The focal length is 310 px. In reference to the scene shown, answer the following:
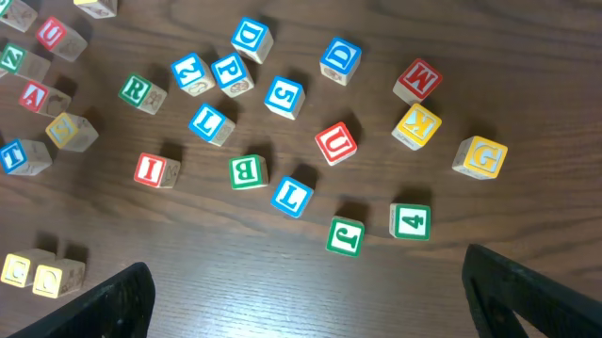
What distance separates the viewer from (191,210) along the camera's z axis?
0.332 m

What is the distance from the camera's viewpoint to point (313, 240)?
0.313m

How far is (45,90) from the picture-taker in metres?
0.331

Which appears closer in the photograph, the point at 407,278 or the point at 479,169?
the point at 479,169

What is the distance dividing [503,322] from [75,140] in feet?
1.309

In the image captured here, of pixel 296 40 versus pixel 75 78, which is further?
pixel 75 78

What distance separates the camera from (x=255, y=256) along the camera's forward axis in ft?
1.047

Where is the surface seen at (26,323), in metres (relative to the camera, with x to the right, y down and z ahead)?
(-0.315, 0.177, 0.346)

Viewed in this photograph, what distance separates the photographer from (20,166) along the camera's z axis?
0.328m

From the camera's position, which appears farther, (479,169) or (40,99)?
(40,99)

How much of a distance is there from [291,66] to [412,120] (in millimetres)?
140

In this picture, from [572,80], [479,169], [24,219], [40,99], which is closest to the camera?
[479,169]

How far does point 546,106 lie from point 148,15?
0.442m

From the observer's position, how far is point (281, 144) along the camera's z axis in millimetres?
325

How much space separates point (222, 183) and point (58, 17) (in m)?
0.302

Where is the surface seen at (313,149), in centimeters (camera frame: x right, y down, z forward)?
(1.3, -2.1, 32.1)

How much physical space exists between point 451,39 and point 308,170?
200mm

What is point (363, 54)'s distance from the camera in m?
0.323

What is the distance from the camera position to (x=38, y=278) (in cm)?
31.5

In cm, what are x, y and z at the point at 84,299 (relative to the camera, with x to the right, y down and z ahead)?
(-5.0, 3.1, 7.0)

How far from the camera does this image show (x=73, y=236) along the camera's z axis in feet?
1.138

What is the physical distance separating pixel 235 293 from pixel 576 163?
35.7cm

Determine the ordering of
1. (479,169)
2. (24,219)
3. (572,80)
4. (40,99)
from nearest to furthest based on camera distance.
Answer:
1. (479,169)
2. (572,80)
3. (40,99)
4. (24,219)
